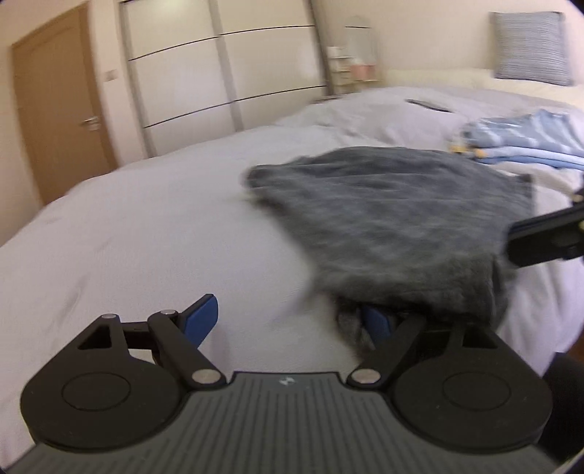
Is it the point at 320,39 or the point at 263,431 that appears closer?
the point at 263,431

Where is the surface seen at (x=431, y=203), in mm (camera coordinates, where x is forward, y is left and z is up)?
(214, -125, 25)

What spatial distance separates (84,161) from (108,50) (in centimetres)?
110.0

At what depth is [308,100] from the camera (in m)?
2.656

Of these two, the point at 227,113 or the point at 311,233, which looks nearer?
the point at 311,233

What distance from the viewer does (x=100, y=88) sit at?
1841 millimetres

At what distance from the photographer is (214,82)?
2.277 m

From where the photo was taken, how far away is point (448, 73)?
1228 millimetres

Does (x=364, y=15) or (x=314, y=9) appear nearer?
(x=364, y=15)

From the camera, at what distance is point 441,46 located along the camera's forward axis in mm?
1284

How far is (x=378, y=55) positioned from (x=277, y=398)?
2.520m

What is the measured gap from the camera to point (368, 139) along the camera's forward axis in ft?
2.312

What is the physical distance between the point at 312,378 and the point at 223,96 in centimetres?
274.6

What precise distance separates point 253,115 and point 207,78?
0.600 m

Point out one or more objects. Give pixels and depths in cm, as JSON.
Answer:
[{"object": "dark phone", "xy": [427, 104], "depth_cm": 77.0}, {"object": "grey knitted garment", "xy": [394, 222], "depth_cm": 20.4}]

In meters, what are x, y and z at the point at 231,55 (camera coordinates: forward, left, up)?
(2.207, 0.543, 1.709)

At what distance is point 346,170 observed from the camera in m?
0.327

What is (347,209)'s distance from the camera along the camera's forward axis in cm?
24.0
